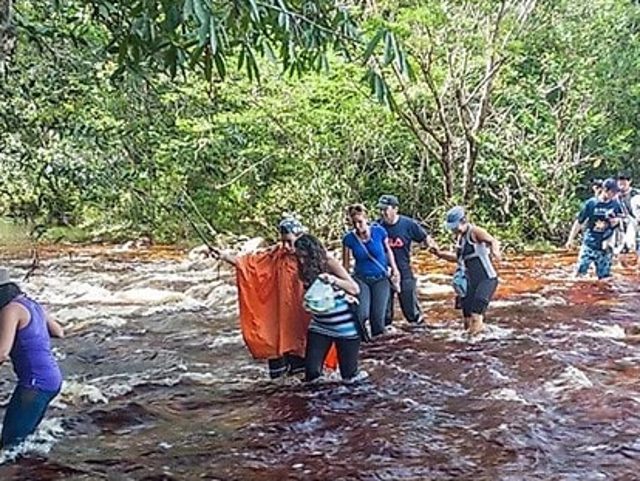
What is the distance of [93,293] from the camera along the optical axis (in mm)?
16595

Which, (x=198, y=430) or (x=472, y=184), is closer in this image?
(x=198, y=430)

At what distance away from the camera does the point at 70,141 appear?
828cm

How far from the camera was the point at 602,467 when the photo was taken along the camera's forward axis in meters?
7.09

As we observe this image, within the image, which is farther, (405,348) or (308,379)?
(405,348)

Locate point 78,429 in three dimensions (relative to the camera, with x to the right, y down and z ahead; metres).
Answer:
(-2.19, 1.70, 8.47)

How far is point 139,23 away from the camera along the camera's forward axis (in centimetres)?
505

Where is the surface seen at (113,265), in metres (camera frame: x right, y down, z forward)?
(-4.38, 0.53, 20.20)

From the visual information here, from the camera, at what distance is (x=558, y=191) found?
22.5 meters

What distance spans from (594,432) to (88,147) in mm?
4923

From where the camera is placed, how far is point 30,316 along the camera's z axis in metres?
6.90

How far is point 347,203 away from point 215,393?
13075mm

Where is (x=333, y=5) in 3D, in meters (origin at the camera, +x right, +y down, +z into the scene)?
(0.08, -1.37, 5.72)

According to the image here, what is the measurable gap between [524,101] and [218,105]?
7.17 metres

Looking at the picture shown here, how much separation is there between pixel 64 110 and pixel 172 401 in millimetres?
3027

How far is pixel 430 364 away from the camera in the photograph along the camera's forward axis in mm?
10730

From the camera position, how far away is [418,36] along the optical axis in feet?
62.7

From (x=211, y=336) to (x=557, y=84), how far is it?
502 inches

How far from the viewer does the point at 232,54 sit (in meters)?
5.70

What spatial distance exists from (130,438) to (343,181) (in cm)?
1481

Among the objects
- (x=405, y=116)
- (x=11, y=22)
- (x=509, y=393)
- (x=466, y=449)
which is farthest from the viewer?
(x=405, y=116)

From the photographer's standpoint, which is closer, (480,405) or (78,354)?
(480,405)

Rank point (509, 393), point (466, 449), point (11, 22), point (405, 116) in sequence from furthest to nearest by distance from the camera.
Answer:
point (405, 116), point (509, 393), point (466, 449), point (11, 22)
